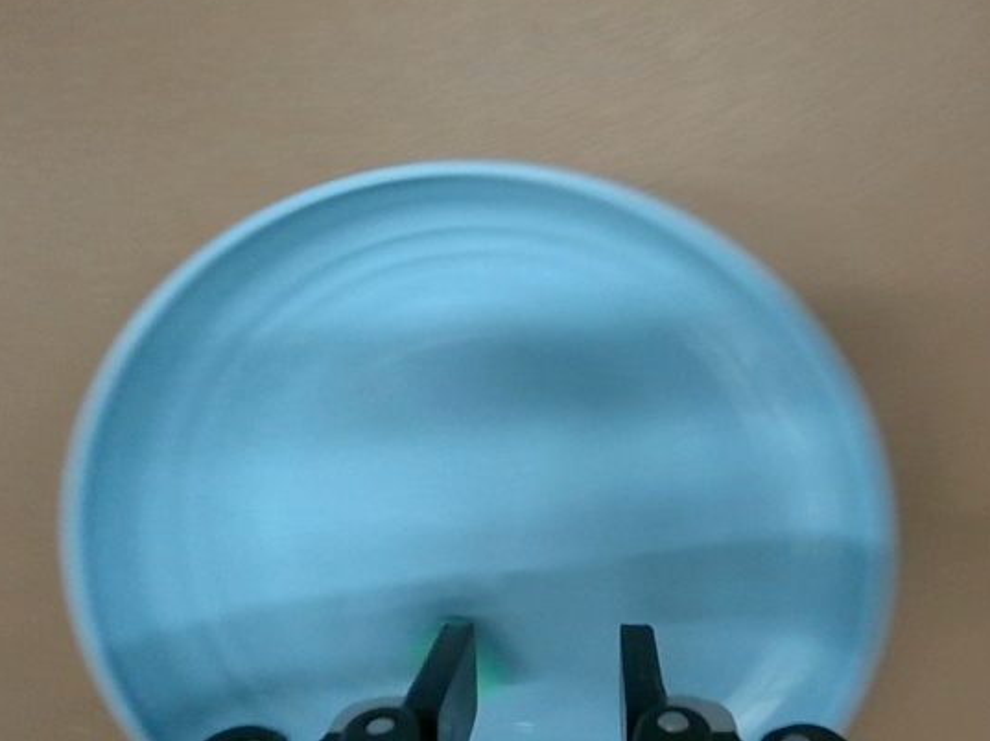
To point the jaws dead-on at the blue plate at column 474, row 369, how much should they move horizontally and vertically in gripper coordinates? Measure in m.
0.018 meters left, 0.067 meters up.
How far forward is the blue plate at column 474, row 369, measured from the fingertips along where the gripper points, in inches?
0.8 inches.
